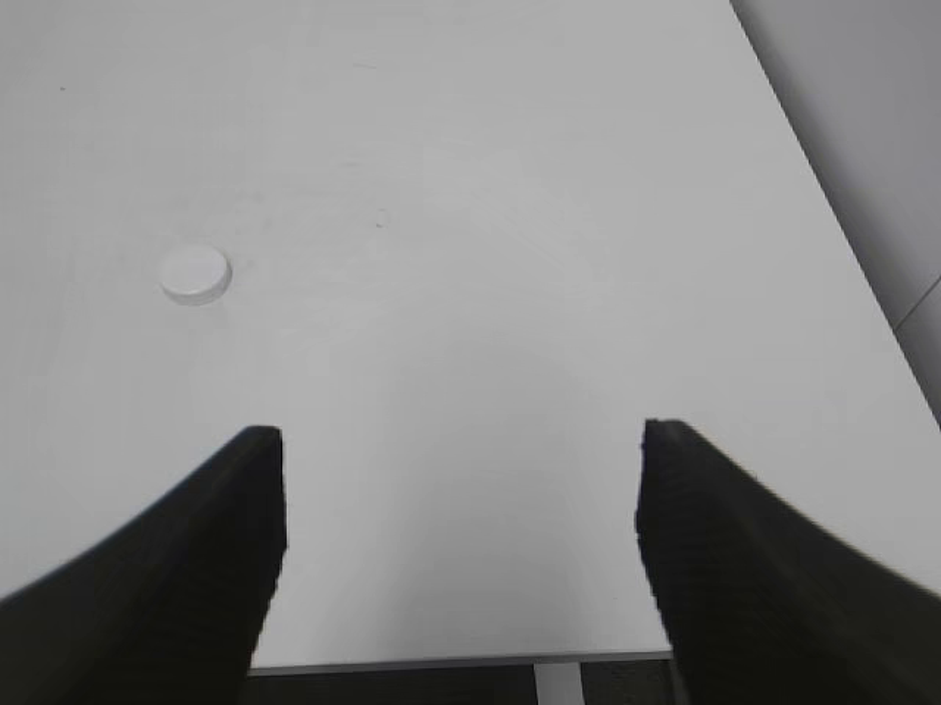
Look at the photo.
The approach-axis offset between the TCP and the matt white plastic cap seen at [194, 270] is 31.6 cm.
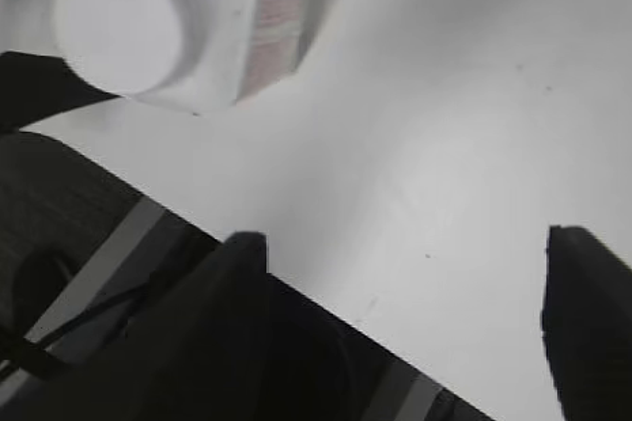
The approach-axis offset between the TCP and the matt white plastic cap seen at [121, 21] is 8.7 cm.
